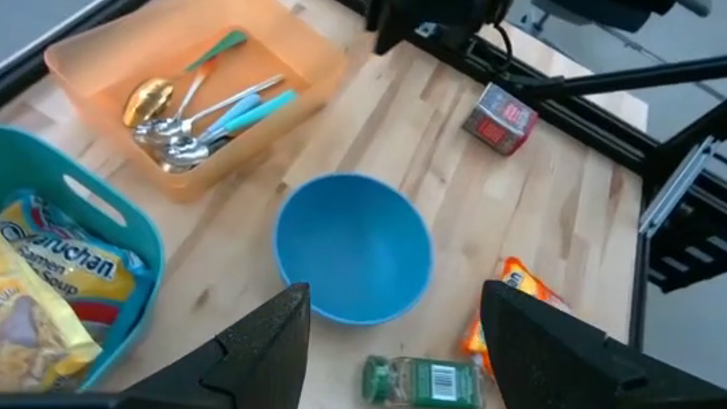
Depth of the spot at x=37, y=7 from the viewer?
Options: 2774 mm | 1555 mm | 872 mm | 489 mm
1555 mm
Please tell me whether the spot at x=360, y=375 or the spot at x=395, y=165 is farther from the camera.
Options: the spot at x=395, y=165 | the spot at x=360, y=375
the spot at x=395, y=165
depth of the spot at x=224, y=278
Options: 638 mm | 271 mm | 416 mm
416 mm
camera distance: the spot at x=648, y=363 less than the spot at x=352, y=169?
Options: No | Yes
Yes
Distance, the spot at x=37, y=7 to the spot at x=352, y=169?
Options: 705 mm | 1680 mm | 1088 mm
1680 mm
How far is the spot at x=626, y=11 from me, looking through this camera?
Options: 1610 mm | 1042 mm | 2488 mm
1610 mm
